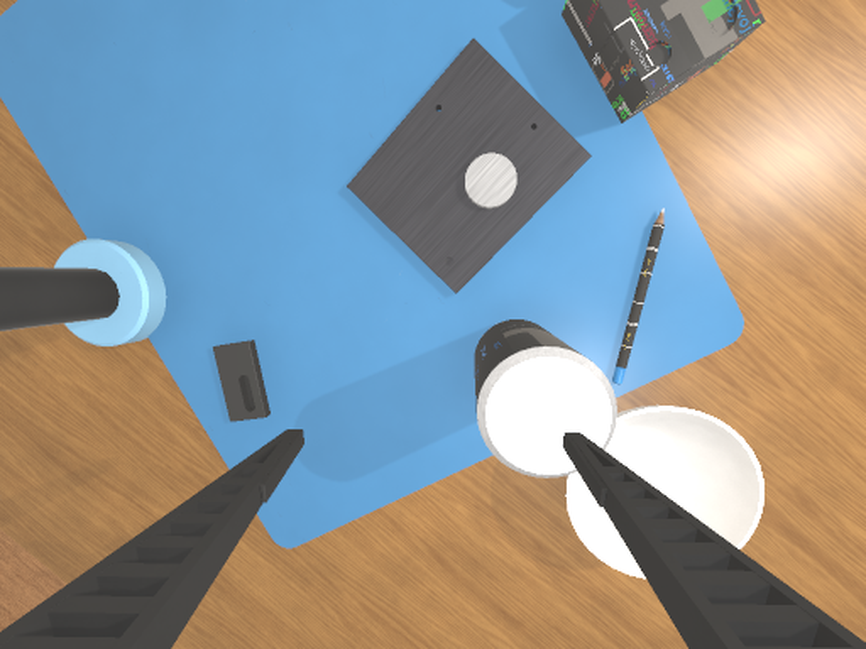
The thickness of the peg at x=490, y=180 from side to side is 3.7 centimeters.
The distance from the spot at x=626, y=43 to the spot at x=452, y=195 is 13.6 centimeters.
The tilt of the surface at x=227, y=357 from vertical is 90°.
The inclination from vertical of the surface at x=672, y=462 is 86°.
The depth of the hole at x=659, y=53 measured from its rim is 0.3 centimeters.
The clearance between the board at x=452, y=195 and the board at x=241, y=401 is 15.0 centimeters.
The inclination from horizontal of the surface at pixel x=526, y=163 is 0°.
